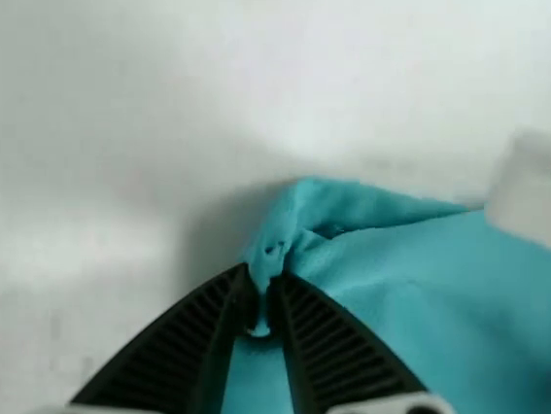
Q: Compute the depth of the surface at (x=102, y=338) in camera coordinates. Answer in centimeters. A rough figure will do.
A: 15 centimeters
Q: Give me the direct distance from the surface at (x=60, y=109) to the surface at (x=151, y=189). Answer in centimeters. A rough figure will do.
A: 4 centimeters
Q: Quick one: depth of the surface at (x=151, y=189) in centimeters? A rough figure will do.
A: 14 centimeters
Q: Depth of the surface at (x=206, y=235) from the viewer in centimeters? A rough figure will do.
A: 15 centimeters
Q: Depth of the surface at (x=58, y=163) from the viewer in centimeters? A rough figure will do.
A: 14 centimeters
